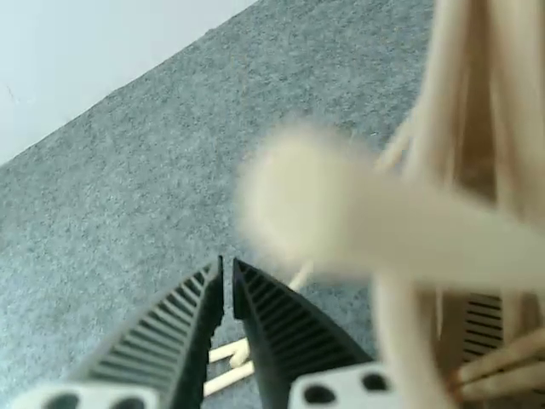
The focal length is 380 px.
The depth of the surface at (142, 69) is 0.369 m.
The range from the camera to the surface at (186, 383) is 0.080 m.
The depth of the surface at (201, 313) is 0.100 m.
